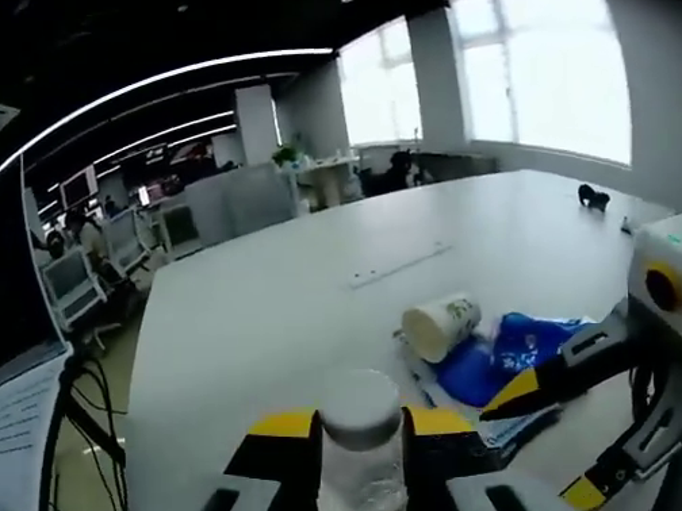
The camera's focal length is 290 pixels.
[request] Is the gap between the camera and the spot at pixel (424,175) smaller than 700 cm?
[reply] yes
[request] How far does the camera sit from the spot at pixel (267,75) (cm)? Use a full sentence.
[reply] In camera coordinates, the spot at pixel (267,75) has a depth of 443.3 cm.
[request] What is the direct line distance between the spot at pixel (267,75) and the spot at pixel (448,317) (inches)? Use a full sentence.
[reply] The real-world distance between the spot at pixel (267,75) and the spot at pixel (448,317) is approximately 219.9 in.
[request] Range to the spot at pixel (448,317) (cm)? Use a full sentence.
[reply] The spot at pixel (448,317) is at a depth of 29.8 cm.
